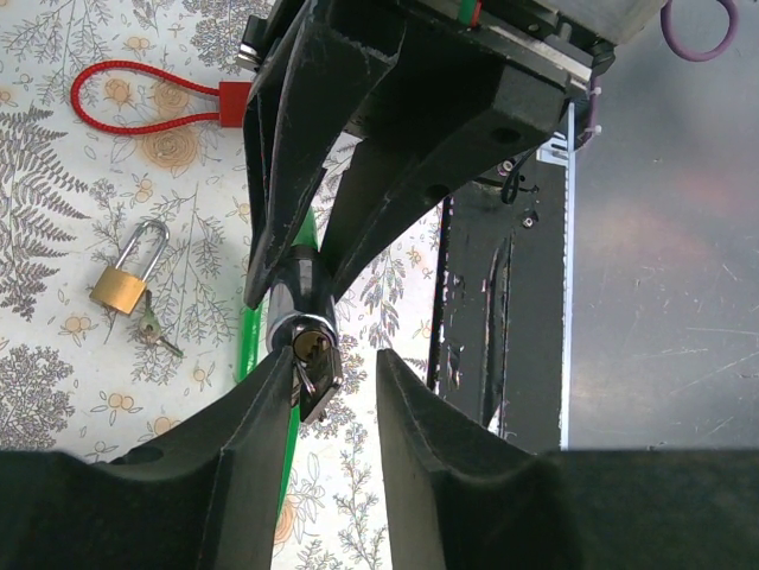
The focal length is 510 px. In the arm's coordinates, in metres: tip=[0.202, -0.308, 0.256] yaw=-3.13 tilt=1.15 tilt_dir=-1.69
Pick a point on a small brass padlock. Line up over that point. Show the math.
Small brass padlock: at (118, 291)
Spot straight below the gripper: (334, 354)
Error right in the picture ≈ -0.095 m
Error up in the picture ≈ 0.069 m
Picture right, in the arm's axes = (cos(yaw), sin(yaw)) = (cos(-3.13), sin(-3.13)) = (-1.000, -0.012)
Picture up, in the arm's axes = (-sin(yaw), cos(yaw)) = (0.012, -1.000)
Move = error right × picture right + error up × picture up = -0.095 × (-1.000, -0.012) + 0.069 × (0.012, -1.000) = (0.096, -0.068) m
Target = tip + move = (0.202, -0.308) + (0.096, -0.068) = (0.298, -0.376) m
Length of the move = √(0.096² + (-0.068)²) = 0.118 m
Lined up already (within 0.02 m)? 0.118 ≥ 0.02, so no
